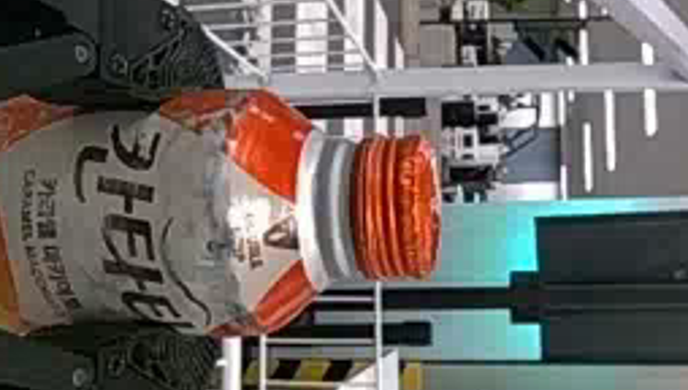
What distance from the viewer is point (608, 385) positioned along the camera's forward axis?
5.898 feet

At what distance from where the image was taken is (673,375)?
5.689ft

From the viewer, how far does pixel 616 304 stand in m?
1.168

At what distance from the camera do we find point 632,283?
46.93 inches

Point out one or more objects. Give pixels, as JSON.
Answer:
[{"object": "orange bottle", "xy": [147, 218]}]

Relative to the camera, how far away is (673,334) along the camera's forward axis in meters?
1.161

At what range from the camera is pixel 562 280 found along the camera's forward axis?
1.227 meters

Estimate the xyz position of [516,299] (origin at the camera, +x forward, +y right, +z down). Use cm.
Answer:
(118.6, 36.0, 21.8)

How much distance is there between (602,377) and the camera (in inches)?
71.12

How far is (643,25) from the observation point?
0.260 meters
